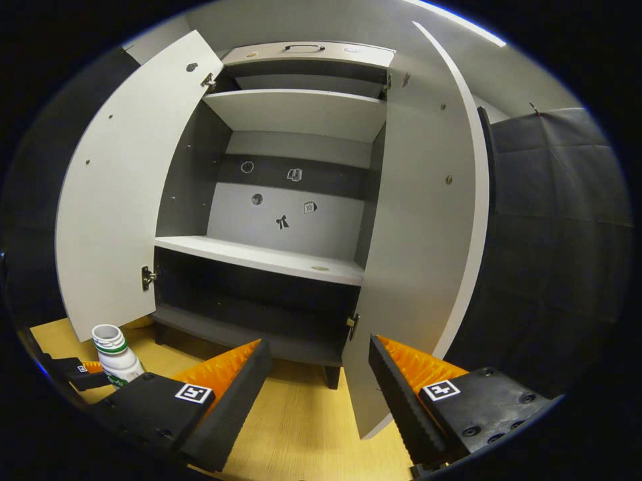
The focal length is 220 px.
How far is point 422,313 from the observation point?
0.566ft

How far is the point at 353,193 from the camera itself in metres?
0.632

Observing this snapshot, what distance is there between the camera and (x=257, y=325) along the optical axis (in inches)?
19.98

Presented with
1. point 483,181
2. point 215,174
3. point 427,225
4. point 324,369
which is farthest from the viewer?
point 215,174

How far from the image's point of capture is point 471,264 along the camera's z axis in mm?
126

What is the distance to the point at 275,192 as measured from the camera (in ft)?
2.069

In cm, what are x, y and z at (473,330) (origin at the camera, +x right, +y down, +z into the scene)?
(73.9, 48.2, 73.6)

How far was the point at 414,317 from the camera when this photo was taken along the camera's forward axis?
184mm

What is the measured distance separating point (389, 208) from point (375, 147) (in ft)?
1.171

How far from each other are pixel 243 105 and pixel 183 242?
1.468ft

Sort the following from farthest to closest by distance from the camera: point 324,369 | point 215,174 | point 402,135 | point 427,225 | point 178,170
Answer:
1. point 215,174
2. point 324,369
3. point 178,170
4. point 402,135
5. point 427,225

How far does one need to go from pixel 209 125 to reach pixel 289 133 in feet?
0.877

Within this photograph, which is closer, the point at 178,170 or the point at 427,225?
the point at 427,225

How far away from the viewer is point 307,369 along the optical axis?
50.0 cm

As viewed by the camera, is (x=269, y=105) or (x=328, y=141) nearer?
(x=269, y=105)

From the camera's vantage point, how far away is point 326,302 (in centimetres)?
65.8

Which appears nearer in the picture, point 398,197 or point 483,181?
point 483,181

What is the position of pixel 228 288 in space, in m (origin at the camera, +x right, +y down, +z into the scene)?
(-0.311, 0.182, 0.649)

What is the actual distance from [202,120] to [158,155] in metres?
0.202

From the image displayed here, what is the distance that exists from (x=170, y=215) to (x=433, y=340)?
579 mm

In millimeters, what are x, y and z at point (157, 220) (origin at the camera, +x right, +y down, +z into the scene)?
(-378, -55, 383)

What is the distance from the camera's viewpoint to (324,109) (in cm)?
46.1

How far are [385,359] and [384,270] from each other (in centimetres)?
20.7
